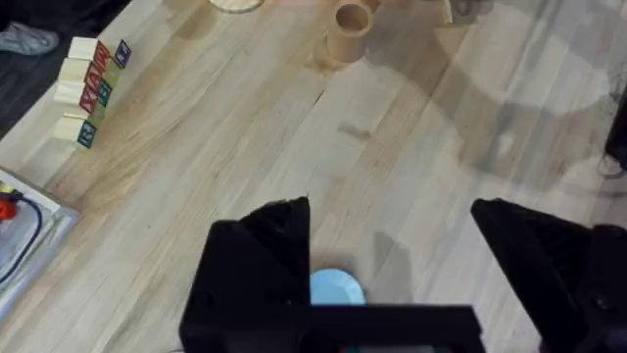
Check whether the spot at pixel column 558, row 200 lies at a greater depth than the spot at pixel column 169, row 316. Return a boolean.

True

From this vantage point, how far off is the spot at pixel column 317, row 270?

It's 43.4 cm away.

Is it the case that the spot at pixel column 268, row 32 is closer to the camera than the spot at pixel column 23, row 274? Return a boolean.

False

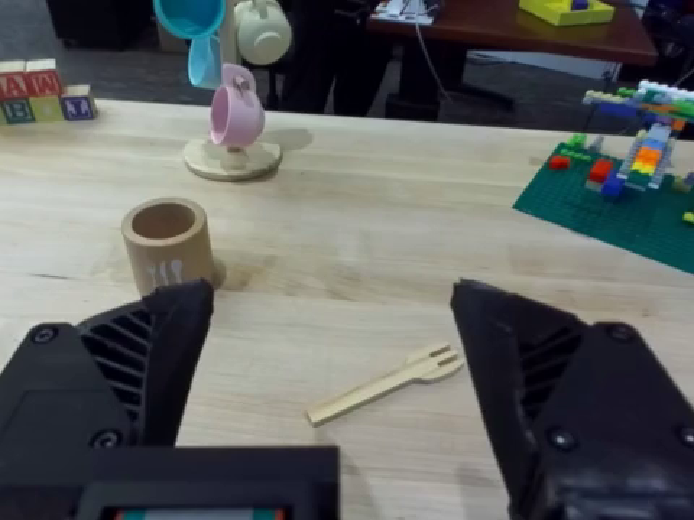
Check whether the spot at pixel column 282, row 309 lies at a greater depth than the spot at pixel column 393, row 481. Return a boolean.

True

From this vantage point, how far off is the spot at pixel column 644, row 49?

It's 120.8 cm away.

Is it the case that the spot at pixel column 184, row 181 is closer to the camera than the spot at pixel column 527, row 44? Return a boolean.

True

